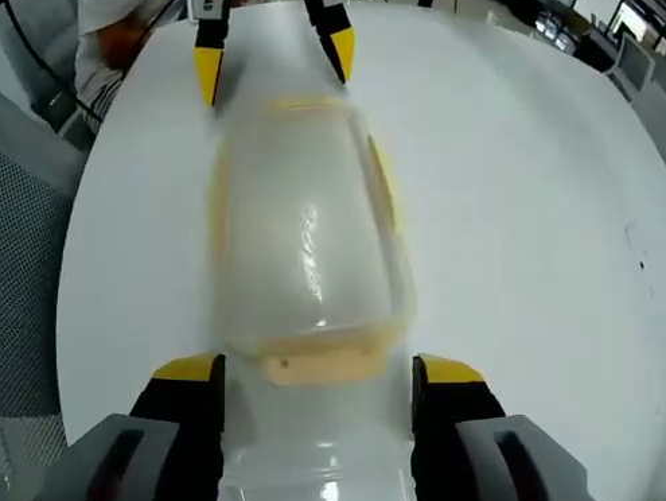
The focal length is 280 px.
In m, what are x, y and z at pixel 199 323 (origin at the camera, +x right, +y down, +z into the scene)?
(-0.077, 0.044, 0.150)

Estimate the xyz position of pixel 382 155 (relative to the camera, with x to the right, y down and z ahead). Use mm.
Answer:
(38, -70, 203)

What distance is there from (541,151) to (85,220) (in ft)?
1.424

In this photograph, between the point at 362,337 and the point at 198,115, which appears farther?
the point at 198,115

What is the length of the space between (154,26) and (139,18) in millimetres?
42

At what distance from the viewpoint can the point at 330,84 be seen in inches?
9.11

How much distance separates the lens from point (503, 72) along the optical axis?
0.285 m

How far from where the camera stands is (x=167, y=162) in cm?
18.8

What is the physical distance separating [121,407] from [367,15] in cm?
51.6

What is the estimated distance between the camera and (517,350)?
0.157m

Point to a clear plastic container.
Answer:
(300,229)

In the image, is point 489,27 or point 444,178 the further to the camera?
point 489,27

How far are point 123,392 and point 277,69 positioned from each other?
303 mm

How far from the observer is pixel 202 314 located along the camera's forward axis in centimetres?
15.2

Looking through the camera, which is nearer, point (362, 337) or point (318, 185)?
point (362, 337)

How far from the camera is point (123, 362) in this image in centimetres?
13.4

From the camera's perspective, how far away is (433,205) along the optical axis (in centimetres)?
19.1

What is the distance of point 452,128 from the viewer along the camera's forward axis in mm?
223
